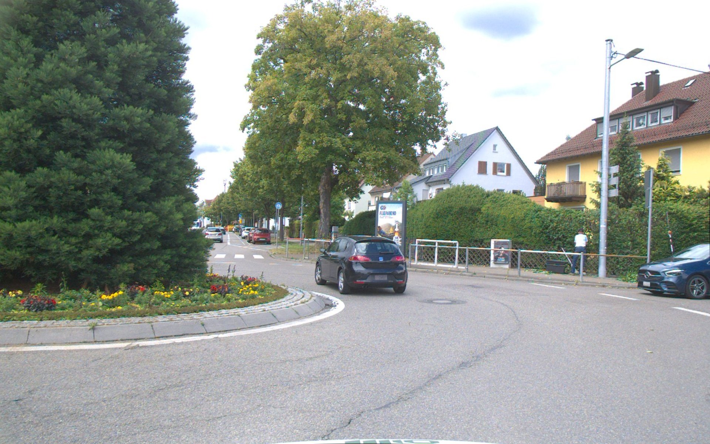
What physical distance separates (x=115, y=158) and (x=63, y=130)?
47.4 inches

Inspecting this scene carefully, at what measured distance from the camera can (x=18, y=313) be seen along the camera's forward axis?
28.6ft

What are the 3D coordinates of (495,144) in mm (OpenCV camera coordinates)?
(14292, -7476, 63496)

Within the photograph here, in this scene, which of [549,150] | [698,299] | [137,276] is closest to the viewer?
[137,276]

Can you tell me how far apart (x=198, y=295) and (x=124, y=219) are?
6.22 ft

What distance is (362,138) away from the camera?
3337cm

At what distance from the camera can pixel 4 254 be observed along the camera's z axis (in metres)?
9.85

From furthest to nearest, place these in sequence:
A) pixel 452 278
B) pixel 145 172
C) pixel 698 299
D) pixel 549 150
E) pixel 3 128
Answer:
pixel 549 150 > pixel 452 278 > pixel 698 299 > pixel 145 172 > pixel 3 128

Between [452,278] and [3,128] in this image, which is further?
[452,278]

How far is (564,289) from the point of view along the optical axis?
18.0 metres

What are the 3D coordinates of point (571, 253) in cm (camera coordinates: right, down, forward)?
(713, 114, 2022)

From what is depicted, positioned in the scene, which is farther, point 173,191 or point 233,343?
point 173,191

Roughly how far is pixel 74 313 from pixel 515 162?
59781mm

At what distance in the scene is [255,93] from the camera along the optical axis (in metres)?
31.9

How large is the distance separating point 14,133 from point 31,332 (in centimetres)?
410

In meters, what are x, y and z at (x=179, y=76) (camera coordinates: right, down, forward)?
(-4.02, -3.00, 13.23)

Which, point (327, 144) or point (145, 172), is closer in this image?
point (145, 172)

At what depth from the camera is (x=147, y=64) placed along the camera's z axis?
39.4 ft

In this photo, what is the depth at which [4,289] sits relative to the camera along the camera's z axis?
36.2 ft

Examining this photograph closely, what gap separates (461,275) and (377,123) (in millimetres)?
15928

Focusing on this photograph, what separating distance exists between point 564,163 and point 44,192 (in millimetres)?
37774

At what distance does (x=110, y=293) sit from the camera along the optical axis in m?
10.2

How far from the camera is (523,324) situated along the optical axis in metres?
10.7
